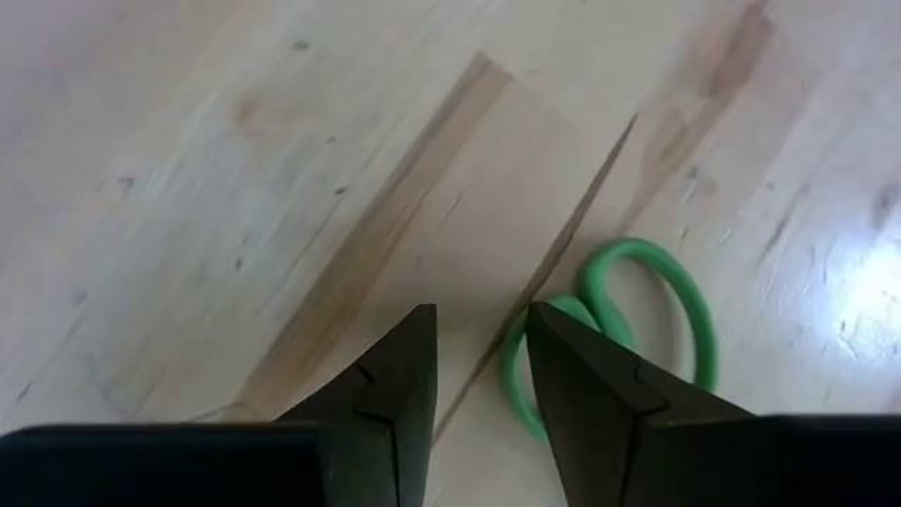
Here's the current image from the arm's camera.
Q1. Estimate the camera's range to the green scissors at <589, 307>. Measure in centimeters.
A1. Roughly 11.7 cm from the viewpoint.

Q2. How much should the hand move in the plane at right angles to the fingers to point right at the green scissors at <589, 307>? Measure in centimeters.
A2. Translate 2.5 cm right and 0.1 cm up.

